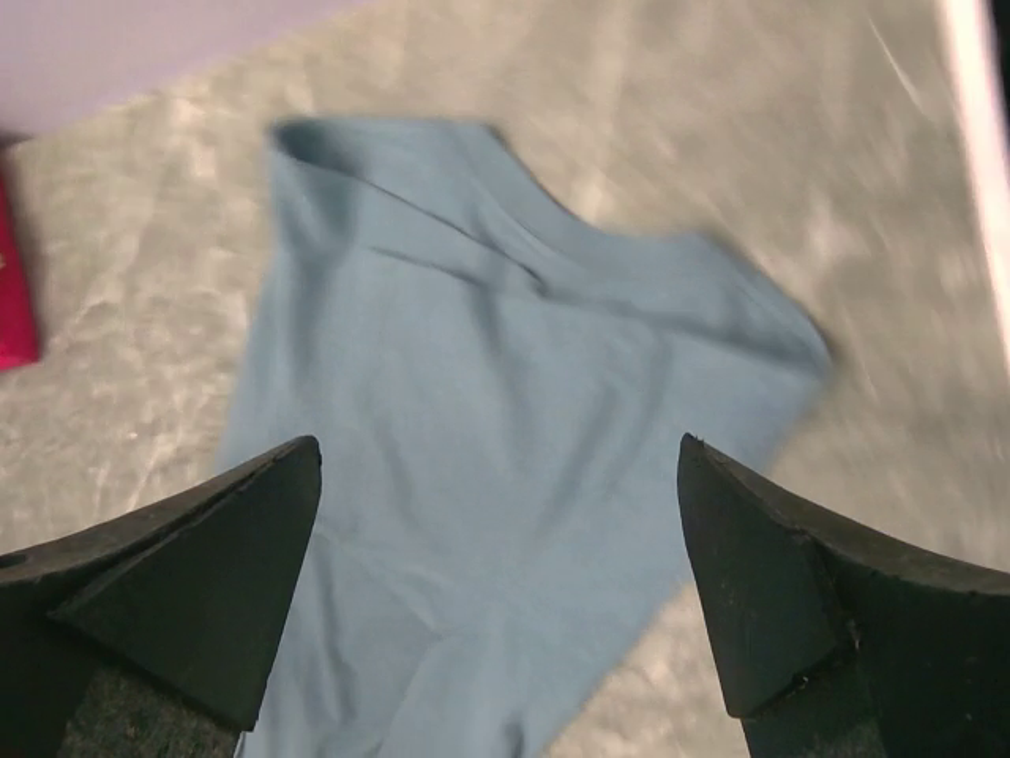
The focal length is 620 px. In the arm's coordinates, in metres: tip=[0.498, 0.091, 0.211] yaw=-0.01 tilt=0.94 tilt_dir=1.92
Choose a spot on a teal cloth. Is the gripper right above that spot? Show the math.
Teal cloth: pixel (499, 363)
Going straight down, the gripper lands at: (671, 404)
Error right in the picture: about -0.099 m
Error up in the picture: about 0.021 m
Picture right, in the arm's axes = (cos(yaw), sin(yaw)) = (cos(-0.01), sin(-0.01)) = (1.000, -0.010)
Picture up, in the arm's axes = (-sin(yaw), cos(yaw)) = (0.010, 1.000)
Move = error right * picture right + error up * picture up = -0.099 * (1.000, -0.010) + 0.021 * (0.010, 1.000) = (-0.099, 0.022) m
Target = tip + move = (0.498, 0.091) + (-0.099, 0.022) = (0.399, 0.113) m
Length of the move = sqrt((-0.099)^2 + 0.022^2) = 0.101 m
Lined up (within 0.02 m)? 0.101 >= 0.02, so no
